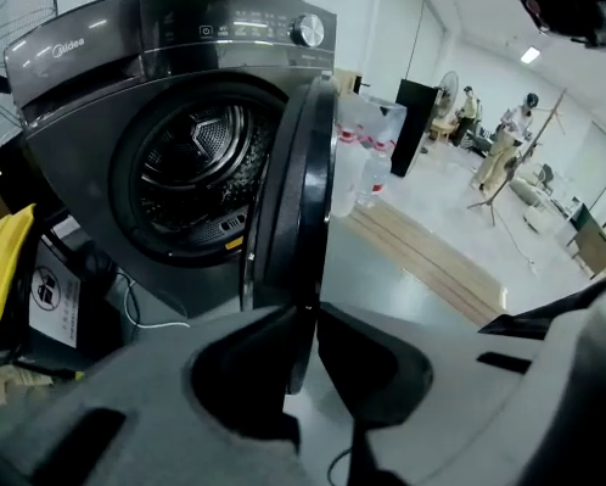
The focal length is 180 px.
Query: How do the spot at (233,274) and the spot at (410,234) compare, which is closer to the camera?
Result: the spot at (233,274)
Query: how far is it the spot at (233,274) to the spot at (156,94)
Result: 0.56 m
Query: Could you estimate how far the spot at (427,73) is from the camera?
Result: 2.36 m
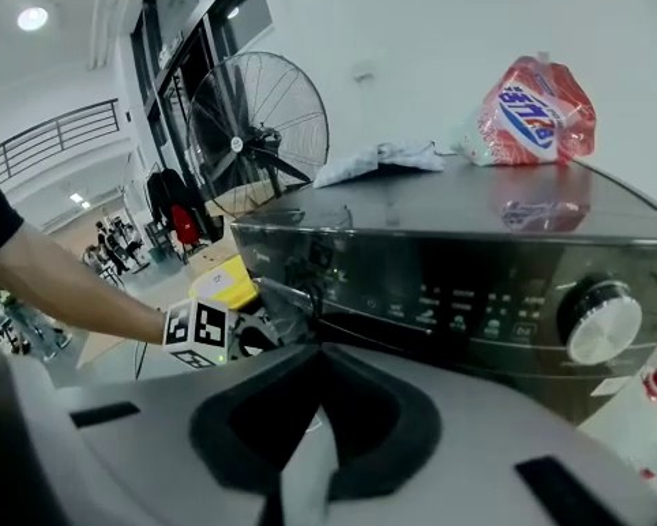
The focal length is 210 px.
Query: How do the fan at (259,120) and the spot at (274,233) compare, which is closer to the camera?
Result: the spot at (274,233)
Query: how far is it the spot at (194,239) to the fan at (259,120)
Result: 2.53 m
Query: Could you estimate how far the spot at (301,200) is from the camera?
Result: 0.35 m
